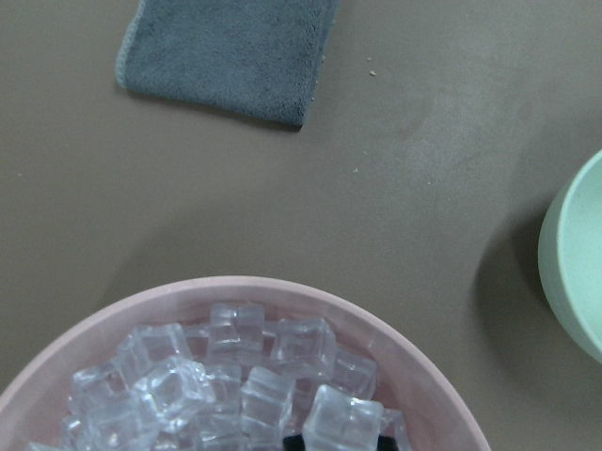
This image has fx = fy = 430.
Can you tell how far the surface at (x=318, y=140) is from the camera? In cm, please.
27.8 cm
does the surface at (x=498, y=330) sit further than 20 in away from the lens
no
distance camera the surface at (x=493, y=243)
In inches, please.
10.5 in
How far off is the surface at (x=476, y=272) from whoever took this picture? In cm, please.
26.4 cm
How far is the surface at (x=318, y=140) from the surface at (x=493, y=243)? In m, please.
0.126 m
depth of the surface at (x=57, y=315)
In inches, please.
10.0 in
